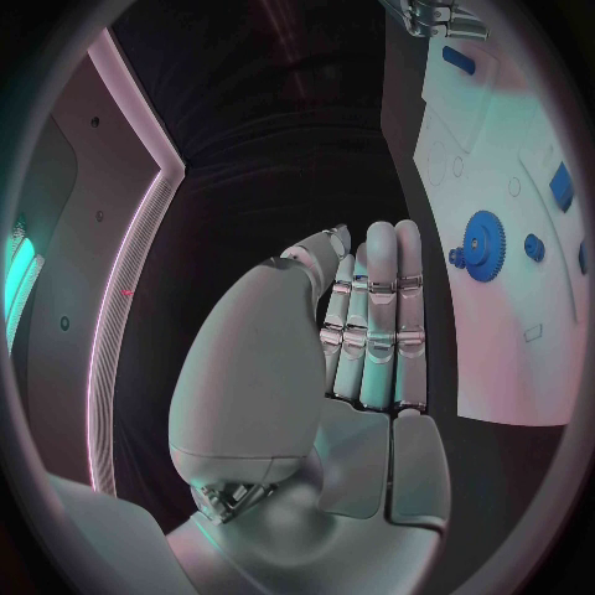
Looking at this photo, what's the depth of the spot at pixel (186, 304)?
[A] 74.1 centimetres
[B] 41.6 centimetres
[A]
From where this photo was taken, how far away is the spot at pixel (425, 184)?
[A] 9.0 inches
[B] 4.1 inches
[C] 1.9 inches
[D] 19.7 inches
[A]
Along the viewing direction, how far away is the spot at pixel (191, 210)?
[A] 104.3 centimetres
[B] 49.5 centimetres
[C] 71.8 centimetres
[A]
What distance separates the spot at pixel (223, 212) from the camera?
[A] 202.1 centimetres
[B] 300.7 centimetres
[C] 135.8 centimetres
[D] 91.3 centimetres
[D]
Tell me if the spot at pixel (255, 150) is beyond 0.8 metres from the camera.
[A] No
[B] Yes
[B]
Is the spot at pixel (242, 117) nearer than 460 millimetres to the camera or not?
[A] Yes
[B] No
[B]
